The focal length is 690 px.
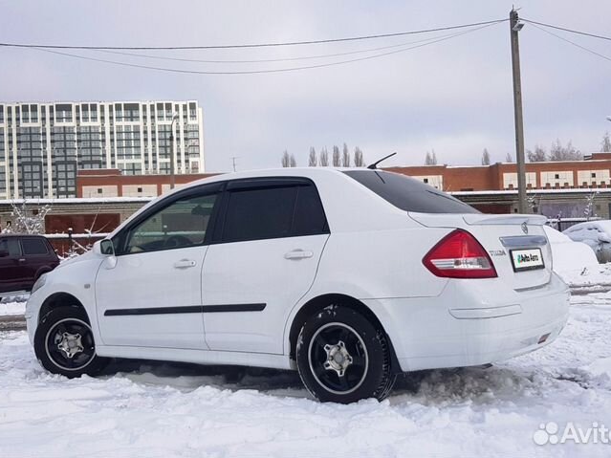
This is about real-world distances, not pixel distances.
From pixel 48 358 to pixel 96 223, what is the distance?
35044 millimetres

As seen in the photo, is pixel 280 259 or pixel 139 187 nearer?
pixel 280 259

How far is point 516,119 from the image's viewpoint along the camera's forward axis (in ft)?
66.4

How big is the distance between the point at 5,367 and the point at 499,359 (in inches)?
176

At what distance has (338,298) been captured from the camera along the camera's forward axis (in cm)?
460

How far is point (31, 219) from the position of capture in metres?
36.9

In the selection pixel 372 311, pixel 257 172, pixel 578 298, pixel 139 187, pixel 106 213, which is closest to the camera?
pixel 372 311

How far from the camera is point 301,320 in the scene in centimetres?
471

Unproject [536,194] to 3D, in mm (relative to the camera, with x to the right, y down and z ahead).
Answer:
(15281, -2274, 45685)

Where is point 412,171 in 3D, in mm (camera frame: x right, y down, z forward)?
(9946, -5331, 64011)

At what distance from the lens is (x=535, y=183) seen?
6971 centimetres

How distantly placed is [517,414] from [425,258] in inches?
42.8

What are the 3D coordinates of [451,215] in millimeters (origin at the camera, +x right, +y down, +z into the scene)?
(965, -88, 4553)

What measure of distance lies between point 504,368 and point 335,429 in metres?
2.17

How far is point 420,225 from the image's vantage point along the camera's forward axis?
14.7 ft

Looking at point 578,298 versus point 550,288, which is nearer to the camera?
point 550,288

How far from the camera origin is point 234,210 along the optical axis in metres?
5.23

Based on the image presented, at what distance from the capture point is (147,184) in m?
71.2

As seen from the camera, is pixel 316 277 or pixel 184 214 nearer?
pixel 316 277

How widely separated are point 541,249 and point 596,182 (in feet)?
232

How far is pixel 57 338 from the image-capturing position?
231 inches

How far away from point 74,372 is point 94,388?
665 millimetres

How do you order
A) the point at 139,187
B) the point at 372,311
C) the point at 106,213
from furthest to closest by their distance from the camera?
the point at 139,187
the point at 106,213
the point at 372,311
